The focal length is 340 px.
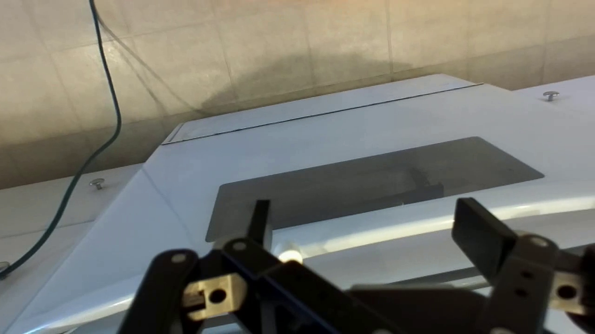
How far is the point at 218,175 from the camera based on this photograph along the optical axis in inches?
21.87

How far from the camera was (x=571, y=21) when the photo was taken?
1002 millimetres

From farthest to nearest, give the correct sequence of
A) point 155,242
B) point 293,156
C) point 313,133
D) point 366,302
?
point 313,133, point 293,156, point 155,242, point 366,302

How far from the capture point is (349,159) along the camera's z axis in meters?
0.52

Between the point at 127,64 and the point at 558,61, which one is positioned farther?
the point at 558,61

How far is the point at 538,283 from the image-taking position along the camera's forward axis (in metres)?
0.09

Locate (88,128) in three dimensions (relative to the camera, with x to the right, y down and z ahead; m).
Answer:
(-0.633, -0.122, 1.021)

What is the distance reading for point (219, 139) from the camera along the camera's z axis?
0.73 meters

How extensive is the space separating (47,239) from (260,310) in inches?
24.47

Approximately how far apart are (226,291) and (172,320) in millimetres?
32

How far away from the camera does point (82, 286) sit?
347mm

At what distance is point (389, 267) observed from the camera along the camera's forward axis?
0.30m

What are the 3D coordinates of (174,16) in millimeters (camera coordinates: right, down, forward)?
(-339, -413, 923)

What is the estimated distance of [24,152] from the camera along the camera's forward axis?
3.404 feet

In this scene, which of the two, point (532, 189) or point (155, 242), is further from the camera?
point (155, 242)

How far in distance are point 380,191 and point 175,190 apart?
12.18 inches

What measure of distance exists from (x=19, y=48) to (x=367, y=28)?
956mm

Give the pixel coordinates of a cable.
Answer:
(118, 122)
